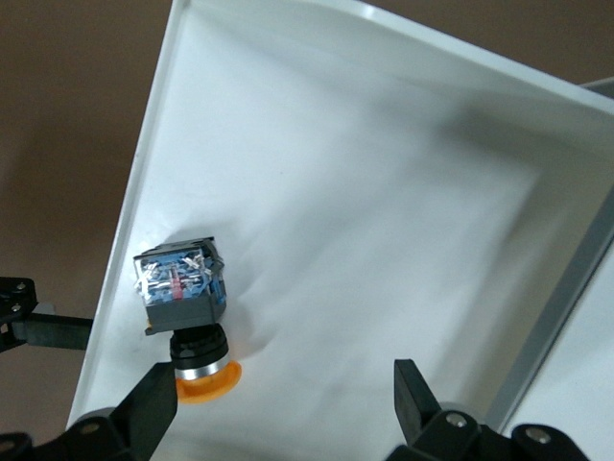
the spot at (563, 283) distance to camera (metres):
0.200
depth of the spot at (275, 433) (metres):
0.231
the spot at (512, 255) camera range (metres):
0.204
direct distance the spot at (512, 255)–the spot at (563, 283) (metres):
0.030
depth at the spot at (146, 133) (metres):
0.188
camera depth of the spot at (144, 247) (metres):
0.204
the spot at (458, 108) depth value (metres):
0.187
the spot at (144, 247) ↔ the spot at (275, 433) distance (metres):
0.140
